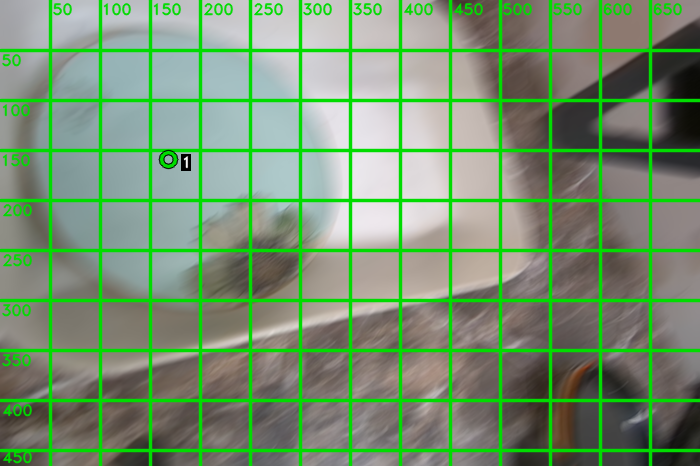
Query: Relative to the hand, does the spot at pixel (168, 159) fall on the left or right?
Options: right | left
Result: left
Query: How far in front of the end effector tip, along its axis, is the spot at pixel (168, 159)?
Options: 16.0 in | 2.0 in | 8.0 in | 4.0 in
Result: 8.0 in
